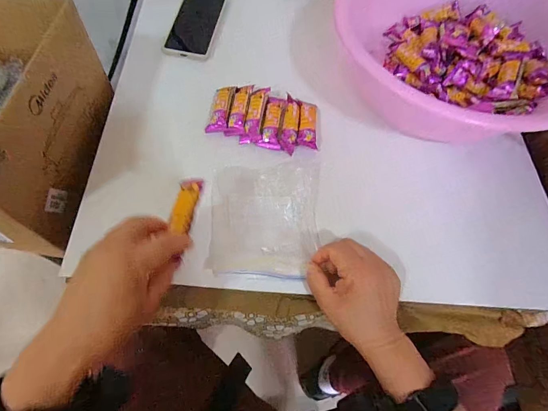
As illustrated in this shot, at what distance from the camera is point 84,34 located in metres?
0.390

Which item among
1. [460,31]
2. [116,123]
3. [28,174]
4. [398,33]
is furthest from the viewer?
[398,33]

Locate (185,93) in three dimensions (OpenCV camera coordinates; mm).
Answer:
(-134, -169, 471)

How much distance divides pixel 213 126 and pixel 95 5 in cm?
46.6

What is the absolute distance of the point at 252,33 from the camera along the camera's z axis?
0.527 metres

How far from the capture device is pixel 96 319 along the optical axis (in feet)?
0.725

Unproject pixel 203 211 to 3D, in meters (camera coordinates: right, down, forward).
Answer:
(-0.090, 0.007, 0.396)

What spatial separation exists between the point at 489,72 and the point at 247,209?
0.395m

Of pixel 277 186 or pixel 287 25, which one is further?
pixel 287 25

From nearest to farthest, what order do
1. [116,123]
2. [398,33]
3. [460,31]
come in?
[116,123]
[460,31]
[398,33]

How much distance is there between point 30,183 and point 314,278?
13.13 inches

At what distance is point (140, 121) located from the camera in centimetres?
43.7

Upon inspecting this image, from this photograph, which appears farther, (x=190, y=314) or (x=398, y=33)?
(x=398, y=33)

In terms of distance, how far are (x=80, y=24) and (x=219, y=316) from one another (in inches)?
15.90

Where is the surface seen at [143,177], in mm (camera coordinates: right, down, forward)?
(-170, -36, 400)

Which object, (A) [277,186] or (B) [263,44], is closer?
(A) [277,186]

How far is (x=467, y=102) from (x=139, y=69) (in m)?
0.486

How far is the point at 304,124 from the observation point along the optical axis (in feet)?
1.496

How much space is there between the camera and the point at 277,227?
40.3 cm

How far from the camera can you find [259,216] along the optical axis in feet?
1.334

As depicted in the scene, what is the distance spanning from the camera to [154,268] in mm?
250

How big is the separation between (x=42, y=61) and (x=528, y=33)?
685 millimetres

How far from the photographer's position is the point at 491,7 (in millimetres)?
564
